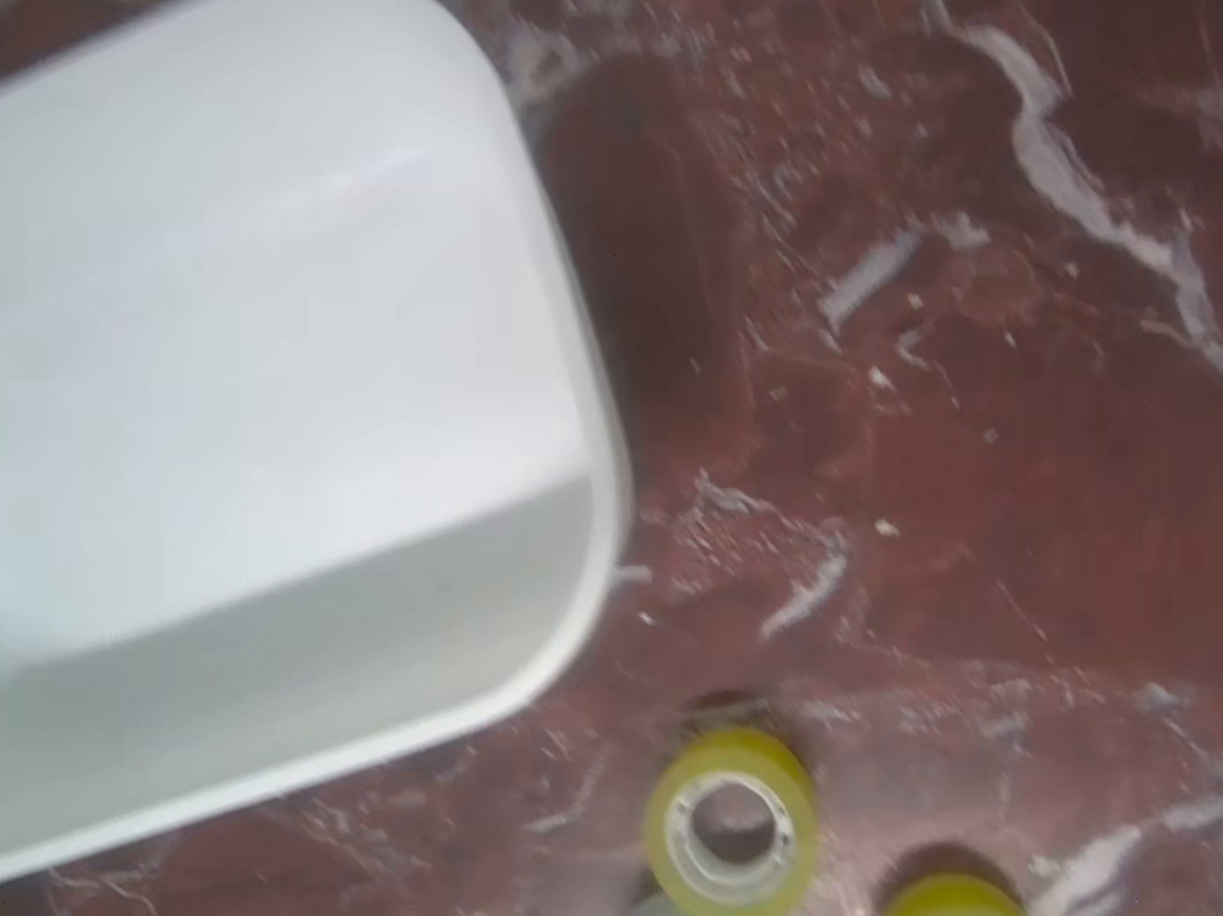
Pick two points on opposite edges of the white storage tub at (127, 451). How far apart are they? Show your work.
Actual span ≈ 16.7 cm
Opposite edges: (1, 86), (245, 804)
Span in pixels = sqrt((245 - 1)^2 + (804 - 86)^2) = 758 px
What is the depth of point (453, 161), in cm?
23.9
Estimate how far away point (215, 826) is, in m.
0.266
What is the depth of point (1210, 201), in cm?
22.1
